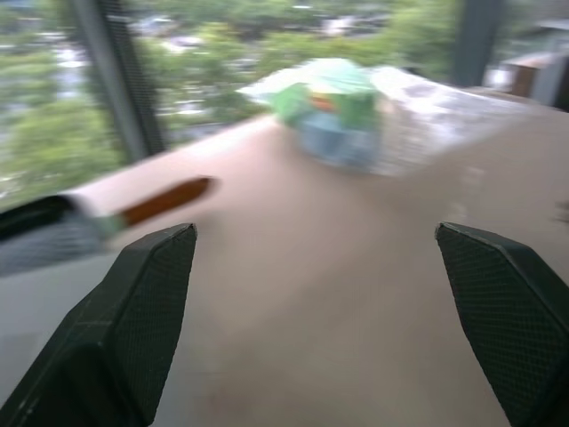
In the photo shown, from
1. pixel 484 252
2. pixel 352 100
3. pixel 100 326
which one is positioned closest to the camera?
pixel 100 326

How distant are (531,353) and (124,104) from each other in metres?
1.06

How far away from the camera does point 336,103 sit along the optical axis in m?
0.49

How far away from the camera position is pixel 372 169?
19.35 inches

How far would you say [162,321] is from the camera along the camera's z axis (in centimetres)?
7.4

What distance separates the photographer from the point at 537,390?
0.199 ft

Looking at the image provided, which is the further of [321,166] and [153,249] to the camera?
[321,166]

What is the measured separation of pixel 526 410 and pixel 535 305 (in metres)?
0.02

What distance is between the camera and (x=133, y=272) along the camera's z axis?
0.219 ft

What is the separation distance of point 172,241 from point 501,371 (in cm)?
7.6

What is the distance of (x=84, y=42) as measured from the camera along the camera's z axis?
88.6 centimetres

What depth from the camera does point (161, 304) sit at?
0.242ft

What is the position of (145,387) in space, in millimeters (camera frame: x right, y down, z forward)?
(-26, 32, 66)

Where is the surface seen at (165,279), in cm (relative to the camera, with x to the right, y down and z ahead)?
(-2.6, 1.4, 7.7)

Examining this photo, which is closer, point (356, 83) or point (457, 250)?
point (457, 250)

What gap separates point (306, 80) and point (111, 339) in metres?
0.53

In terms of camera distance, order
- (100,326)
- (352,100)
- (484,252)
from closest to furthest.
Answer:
(100,326), (484,252), (352,100)

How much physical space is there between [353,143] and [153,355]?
44.4 centimetres

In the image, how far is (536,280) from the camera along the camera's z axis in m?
0.07

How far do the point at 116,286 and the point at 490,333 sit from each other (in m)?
0.08

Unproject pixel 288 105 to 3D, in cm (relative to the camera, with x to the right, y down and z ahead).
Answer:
(0.5, -17.0, 54.8)

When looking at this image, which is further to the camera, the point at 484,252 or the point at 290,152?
the point at 290,152

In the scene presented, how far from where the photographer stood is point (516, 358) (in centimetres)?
6.7
